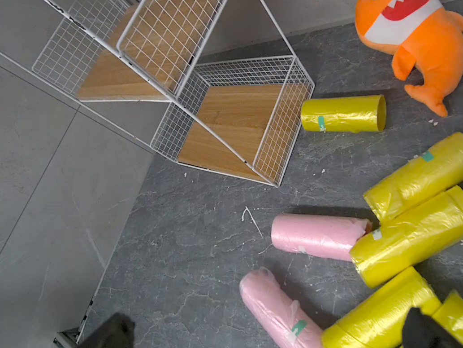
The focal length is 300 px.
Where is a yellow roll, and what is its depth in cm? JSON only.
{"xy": [450, 162], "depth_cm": 35.0}
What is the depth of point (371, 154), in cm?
45.6
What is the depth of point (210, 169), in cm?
61.9
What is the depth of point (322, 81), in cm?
56.8
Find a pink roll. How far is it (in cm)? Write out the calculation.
Location: (295, 332)
Endpoints: (270, 336), (301, 309)
Size in the image = √((301 − 270)² + (336 − 309)²) = 41 px
Real size ≈ 5.0 cm
Depth = focal length × real size / size in the image = 300 × 5.0 / 41 = 36.6 cm
